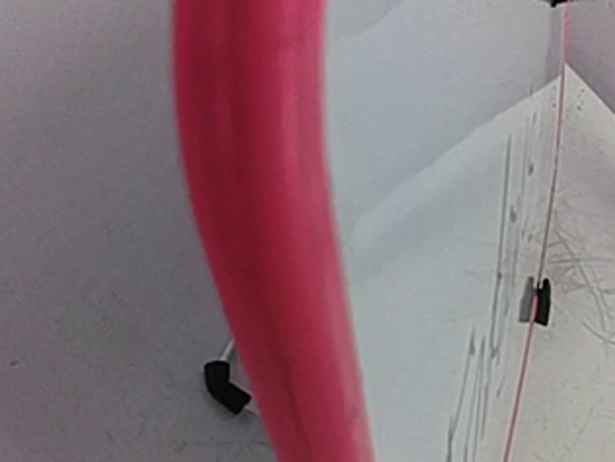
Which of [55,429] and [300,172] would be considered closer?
[300,172]

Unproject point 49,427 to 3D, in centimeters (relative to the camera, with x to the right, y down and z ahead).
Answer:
(-10.5, 7.7, 24.5)

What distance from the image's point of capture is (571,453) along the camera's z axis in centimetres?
36.5

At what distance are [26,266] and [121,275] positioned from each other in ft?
0.148

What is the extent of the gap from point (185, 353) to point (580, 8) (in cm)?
62.4

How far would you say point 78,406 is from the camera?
25.6 cm

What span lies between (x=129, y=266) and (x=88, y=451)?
0.299 ft

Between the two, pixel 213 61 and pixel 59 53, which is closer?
pixel 213 61

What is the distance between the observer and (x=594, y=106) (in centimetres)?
67.7

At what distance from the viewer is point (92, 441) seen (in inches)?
9.85

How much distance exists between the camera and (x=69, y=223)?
301 millimetres

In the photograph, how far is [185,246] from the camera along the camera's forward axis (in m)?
0.326

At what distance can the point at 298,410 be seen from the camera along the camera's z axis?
4.9 cm

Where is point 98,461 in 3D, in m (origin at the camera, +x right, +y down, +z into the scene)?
(-0.085, 0.090, 0.247)

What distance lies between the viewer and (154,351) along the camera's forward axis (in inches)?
11.27

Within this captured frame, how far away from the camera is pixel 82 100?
34.6cm

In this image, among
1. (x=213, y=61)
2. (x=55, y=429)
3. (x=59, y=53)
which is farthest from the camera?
(x=59, y=53)

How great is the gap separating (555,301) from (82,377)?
32.1cm

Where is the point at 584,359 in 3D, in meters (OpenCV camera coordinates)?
(0.189, 0.088, 0.420)

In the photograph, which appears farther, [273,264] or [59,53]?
[59,53]

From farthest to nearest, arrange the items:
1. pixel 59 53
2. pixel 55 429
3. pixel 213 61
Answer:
pixel 59 53
pixel 55 429
pixel 213 61

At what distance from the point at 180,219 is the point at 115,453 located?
0.126 metres
